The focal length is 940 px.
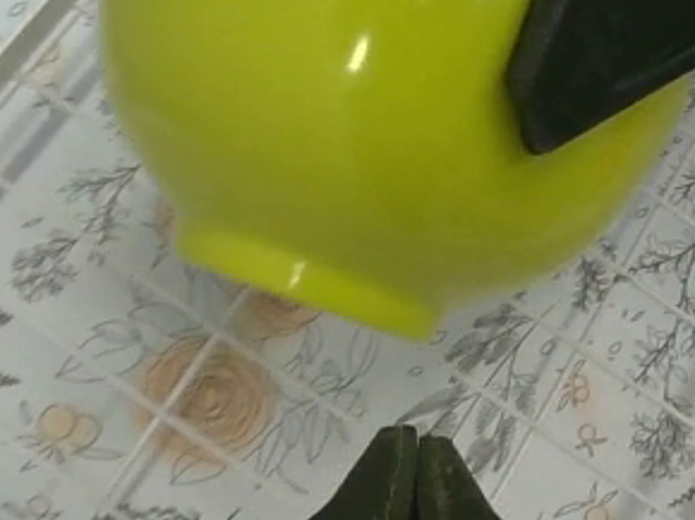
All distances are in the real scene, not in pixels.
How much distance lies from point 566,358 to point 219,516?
0.398ft

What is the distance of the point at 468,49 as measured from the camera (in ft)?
0.437

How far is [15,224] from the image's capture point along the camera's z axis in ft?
0.968

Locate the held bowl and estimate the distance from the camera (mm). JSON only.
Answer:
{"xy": [351, 89], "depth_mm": 135}

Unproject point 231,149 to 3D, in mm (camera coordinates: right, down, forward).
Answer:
(-17, -16, 144)

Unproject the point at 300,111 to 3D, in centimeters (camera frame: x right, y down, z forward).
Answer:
(-0.6, -2.1, 13.7)

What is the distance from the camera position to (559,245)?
15.7 cm

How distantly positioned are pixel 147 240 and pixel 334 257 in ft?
0.520

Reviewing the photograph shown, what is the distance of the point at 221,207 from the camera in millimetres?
153

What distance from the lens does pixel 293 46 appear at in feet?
0.446

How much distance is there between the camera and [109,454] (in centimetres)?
27.8

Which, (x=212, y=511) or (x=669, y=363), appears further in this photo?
(x=669, y=363)

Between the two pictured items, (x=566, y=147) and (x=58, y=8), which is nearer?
(x=566, y=147)

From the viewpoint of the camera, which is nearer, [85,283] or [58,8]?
[85,283]

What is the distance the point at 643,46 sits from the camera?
136mm

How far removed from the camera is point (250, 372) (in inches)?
11.40

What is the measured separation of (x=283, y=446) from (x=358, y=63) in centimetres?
17.3

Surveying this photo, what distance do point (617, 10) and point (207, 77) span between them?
59 millimetres
